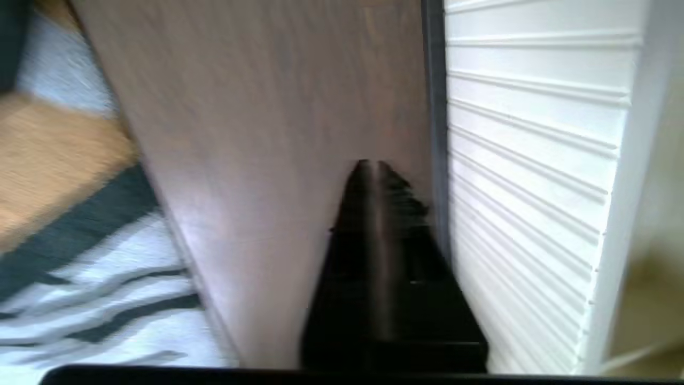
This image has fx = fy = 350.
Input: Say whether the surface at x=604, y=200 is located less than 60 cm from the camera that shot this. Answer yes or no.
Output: Yes
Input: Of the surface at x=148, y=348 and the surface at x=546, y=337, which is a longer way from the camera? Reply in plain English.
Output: Between the surface at x=148, y=348 and the surface at x=546, y=337, the object deeper in the scene is the surface at x=148, y=348.
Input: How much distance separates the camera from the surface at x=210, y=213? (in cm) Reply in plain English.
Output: The distance between the camera and the surface at x=210, y=213 comes out to 55.8 cm.
